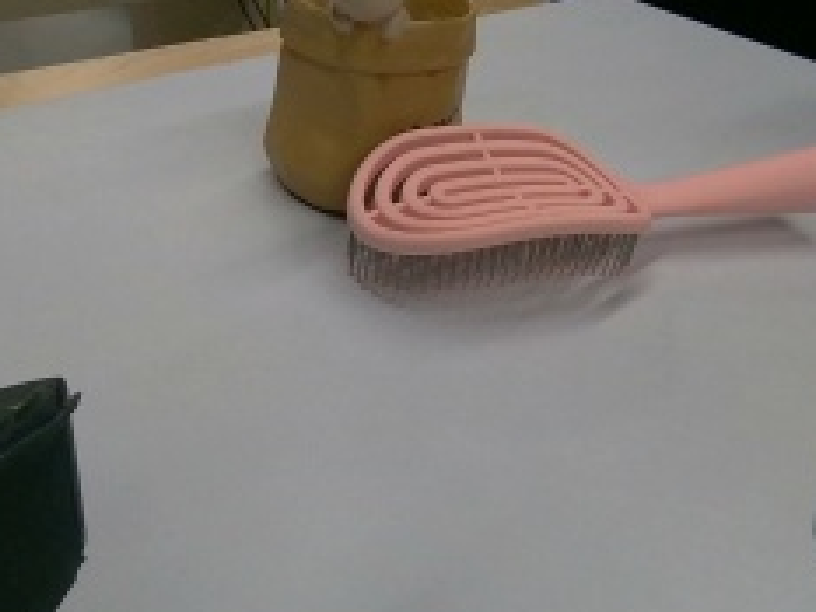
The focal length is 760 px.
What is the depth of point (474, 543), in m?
0.197
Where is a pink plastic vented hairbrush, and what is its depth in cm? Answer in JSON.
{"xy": [485, 204], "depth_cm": 27.3}
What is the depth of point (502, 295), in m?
0.287
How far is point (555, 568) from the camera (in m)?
0.194
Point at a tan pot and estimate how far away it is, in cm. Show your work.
Location: (365, 85)
Endpoints: (279, 81), (460, 107)
Size in the image = sqrt((460 - 279)^2 + (107 - 81)^2) = 183 px
Physical size ≈ 7.4 cm
Depth = focal length * physical size / size in the image = 760 * 7.4 / 183 = 30.7 cm
